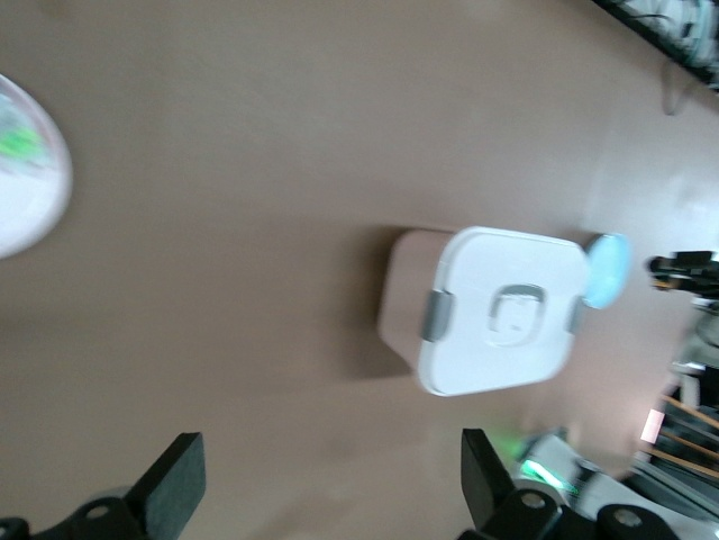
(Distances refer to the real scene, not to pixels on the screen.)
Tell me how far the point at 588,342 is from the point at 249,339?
2.938 ft

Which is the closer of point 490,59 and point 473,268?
point 473,268

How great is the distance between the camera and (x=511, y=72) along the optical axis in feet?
2.380

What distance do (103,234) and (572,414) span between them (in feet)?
3.843

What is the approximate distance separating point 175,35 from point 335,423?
582mm

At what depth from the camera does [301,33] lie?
527 millimetres

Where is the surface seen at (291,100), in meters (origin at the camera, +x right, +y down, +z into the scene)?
(-0.089, -0.217, 0.541)

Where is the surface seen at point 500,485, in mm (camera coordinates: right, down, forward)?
(36, 55, 114)

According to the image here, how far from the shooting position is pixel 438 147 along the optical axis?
683 mm

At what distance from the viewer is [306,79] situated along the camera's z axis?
1.787ft

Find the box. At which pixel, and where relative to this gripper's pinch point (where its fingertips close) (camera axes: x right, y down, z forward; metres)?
(493, 321), offset (0.194, 0.003, 0.447)

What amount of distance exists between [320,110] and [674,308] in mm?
1332

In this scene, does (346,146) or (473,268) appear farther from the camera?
(346,146)

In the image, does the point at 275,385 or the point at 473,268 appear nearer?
the point at 473,268

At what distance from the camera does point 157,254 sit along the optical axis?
504 millimetres

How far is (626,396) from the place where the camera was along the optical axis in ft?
4.359

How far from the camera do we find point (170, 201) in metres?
0.497

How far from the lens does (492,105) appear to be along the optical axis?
721 mm
